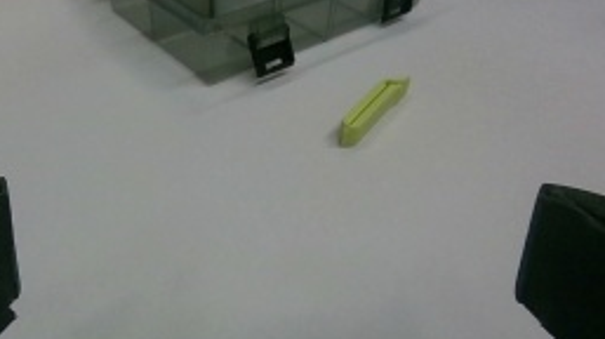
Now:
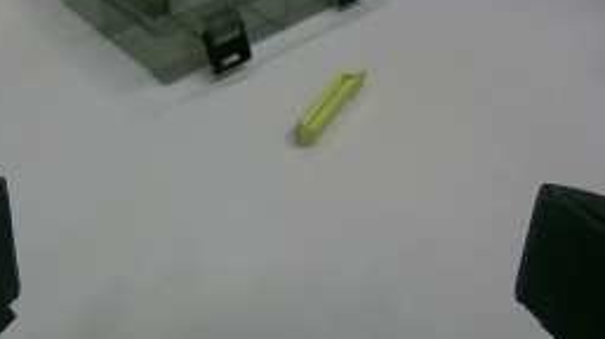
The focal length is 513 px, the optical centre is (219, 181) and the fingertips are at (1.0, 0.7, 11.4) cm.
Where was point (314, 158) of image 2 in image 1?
[354, 159]
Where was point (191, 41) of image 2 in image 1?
[235, 47]
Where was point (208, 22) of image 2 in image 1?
[253, 25]
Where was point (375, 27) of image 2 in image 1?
[418, 42]
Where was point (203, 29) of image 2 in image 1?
[248, 32]
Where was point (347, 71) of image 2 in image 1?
[390, 78]
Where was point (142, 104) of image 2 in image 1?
[183, 104]
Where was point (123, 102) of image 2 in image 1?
[164, 102]
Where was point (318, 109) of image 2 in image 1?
[362, 110]
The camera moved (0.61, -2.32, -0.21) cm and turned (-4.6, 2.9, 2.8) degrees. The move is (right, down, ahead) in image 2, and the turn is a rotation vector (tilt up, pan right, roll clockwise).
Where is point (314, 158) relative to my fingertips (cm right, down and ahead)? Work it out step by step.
Match in image 1: (354, 159)
Lens distortion: small
With the camera's turn undone = (354, 159) rotated by (4.6, -2.9, -2.8) degrees = (325, 112)
Shift in y = 112 − 158 = -46 px
Pixels from centre = 112 − 181 = -69 px
Depth = (focal length × move down − pixels from centre × move ahead) / shift = (513 × (-2.32) − (-69) × (-0.21)) / (-46) = (-1190.16 − 14.49) / (-46) = -1204.65 / (-46) = 26.2 cm
Right of the camera = (x − centre x) × depth / focal length = (314 − 219) × 26.2 / 513 = 4.9 cm
Down from the camera = (y − centre y) × depth / focal length = (158 − 181) × 26.2 / 513 = -1.2 cm
Offset = (right, down, depth) − fingertips = (4.9, -1.2, 26.2) − (1.0, 0.7, 11.4) = (3.9, -1.9, 14.8) cm
Would the fingertips close on that exact spot? no
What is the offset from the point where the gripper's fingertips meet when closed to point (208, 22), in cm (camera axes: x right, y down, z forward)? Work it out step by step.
Match in image 1: (253, 25)
Lens distortion: small
With the camera's turn undone = (253, 25) rotated by (4.6, -2.9, -2.8) degrees = (219, -22)
Shift in y = -22 − 22 = -44 px
Pixels from centre = -22 − 181 = -203 px
Depth = (focal length × move down − pixels from centre × move ahead) / shift = (513 × (-2.32) − (-203) × (-0.21)) / (-44) = (-1190.16 − 42.63) / (-44) = -1232.79 / (-44) = 28.0 cm
Right of the camera = (x − centre x) × depth / focal length = (208 − 219) × 28.0 / 513 = -0.6 cm
Down from the camera = (y − centre y) × depth / focal length = (22 − 181) × 28.0 / 513 = -8.7 cm
Offset = (right, down, depth) − fingertips = (-0.6, -8.7, 28.0) − (1.0, 0.7, 11.4) = (-1.6, -9.4, 16.6) cm
Would the fingertips close on that exact spot? no
